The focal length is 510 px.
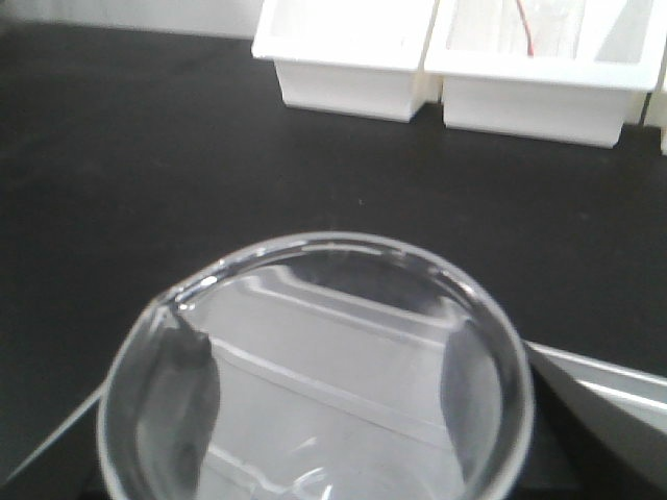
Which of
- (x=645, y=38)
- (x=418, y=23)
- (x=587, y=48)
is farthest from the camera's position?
(x=587, y=48)

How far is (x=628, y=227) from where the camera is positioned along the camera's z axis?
305mm

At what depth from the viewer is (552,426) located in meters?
0.09

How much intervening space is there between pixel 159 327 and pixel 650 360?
0.706 feet

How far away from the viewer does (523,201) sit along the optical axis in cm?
33.5

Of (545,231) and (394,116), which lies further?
(394,116)

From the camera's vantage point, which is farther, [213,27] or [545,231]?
[213,27]

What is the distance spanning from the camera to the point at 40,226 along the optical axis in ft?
1.14

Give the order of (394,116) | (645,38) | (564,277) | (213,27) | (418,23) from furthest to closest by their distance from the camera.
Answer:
(213,27), (394,116), (418,23), (645,38), (564,277)

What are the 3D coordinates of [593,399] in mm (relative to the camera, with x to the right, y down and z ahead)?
(42, 27, 84)

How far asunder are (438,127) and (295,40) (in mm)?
162

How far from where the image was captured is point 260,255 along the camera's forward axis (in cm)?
10.5

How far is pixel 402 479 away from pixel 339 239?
0.05m

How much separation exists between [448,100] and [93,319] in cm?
30.6

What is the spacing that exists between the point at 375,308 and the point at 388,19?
0.54 m

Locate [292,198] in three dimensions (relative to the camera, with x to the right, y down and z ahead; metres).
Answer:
(-0.028, -0.025, 0.355)

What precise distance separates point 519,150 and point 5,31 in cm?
86.6

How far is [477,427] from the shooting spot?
0.301ft

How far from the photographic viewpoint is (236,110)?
49.6cm

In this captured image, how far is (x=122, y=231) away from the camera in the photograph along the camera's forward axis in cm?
33.5

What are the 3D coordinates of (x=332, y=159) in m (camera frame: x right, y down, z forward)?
(0.000, -0.058, 0.399)

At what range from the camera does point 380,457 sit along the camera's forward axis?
12.7 cm

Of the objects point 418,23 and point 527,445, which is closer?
point 527,445
